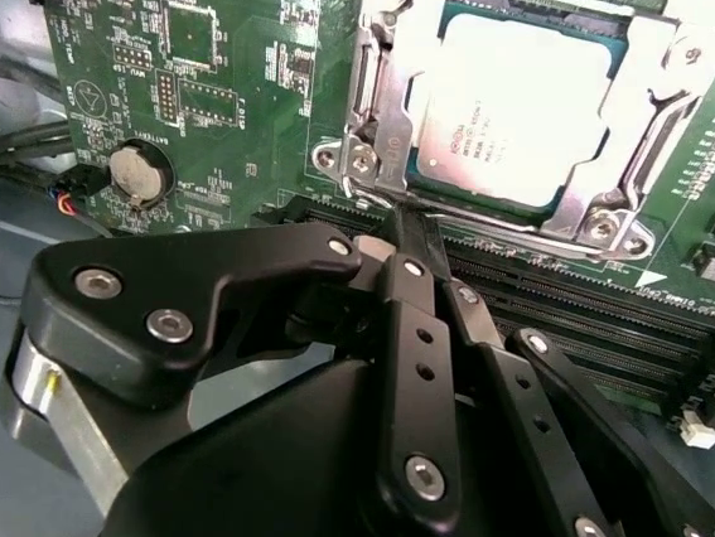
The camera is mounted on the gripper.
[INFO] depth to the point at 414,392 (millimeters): 76
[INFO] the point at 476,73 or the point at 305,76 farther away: point at 305,76
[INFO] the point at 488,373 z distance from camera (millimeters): 95
